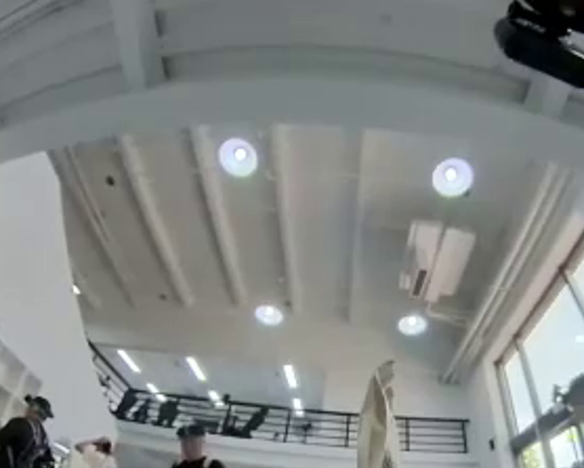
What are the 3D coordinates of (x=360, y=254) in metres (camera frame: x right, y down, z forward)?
(1.336, 0.382, 6.293)

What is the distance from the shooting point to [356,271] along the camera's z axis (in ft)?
21.313

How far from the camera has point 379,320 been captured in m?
6.999

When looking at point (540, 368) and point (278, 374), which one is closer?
point (540, 368)

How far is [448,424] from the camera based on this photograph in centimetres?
524.4

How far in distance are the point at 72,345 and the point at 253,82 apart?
3995mm

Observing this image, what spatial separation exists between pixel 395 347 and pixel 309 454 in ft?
10.625

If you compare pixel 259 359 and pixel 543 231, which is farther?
pixel 259 359

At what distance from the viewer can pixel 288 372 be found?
6.894 m

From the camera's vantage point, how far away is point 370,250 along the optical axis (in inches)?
242.66

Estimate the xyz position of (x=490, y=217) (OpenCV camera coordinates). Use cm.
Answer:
(332.3, -47.6, 493.1)

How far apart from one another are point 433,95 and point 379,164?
13.131 ft

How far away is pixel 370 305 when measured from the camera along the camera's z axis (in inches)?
270.43

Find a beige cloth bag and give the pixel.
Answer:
(377, 433)

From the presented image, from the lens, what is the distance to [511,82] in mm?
1392

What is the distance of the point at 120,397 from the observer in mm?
6953

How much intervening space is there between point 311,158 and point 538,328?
481.2 centimetres

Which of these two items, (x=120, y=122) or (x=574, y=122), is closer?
(x=574, y=122)
